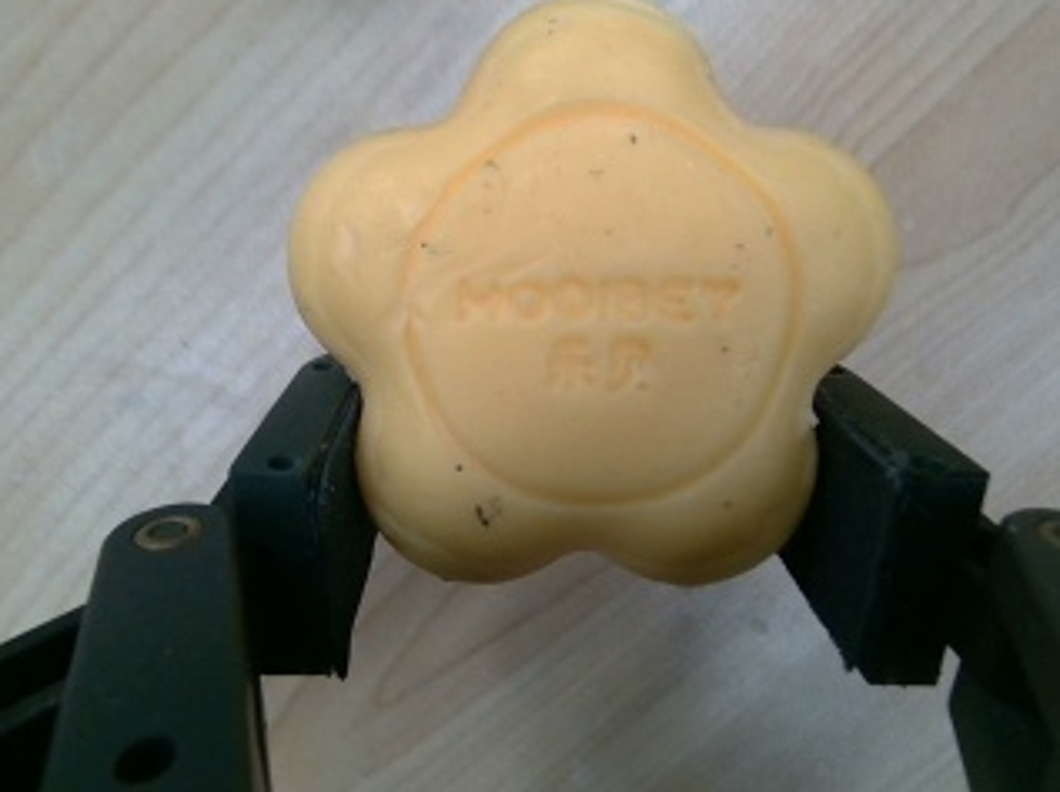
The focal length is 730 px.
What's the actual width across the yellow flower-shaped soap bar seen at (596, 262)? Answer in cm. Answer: 5.7
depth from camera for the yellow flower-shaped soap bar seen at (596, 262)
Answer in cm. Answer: 6.2
